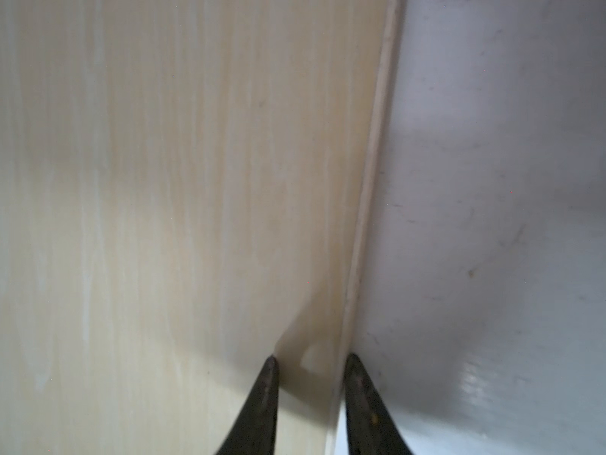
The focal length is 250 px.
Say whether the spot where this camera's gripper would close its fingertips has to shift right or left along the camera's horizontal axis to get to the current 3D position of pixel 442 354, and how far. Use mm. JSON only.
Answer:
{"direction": "right", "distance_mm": 39}

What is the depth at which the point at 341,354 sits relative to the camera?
0.280 ft

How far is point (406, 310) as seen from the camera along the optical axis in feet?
0.257

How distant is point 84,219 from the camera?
112 mm

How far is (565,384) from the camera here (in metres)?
0.070

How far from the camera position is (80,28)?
0.096m

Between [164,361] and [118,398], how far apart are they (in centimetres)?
3.8

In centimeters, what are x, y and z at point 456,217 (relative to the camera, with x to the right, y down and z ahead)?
(4.4, -0.3, 7.1)

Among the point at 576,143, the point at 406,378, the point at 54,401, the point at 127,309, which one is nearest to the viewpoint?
the point at 576,143

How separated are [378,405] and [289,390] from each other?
3.6cm

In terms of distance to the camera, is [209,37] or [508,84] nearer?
[508,84]

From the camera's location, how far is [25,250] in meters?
0.125

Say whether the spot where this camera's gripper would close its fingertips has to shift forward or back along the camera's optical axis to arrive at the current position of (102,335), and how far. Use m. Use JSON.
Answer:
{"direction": "forward", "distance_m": 0.025}

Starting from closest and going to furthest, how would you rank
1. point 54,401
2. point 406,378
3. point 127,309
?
point 406,378 → point 127,309 → point 54,401

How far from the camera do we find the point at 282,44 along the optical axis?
77 millimetres

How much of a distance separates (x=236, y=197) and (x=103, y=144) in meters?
0.061

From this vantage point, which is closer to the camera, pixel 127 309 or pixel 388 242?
pixel 388 242

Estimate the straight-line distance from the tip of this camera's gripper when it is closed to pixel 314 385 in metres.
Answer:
0.006

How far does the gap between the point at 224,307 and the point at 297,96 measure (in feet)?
0.242

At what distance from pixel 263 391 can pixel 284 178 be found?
0.061 m

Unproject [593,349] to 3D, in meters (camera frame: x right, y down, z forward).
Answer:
(0.078, 0.031, 0.066)

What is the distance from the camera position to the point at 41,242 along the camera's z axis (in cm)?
12.3

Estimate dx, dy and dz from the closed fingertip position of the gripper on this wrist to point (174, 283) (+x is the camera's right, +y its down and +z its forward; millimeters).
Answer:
(-54, -28, 7)

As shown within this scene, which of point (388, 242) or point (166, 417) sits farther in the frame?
point (166, 417)

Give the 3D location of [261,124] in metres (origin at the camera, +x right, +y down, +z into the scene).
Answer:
(-0.013, -0.031, 0.083)

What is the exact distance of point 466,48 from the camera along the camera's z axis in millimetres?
64
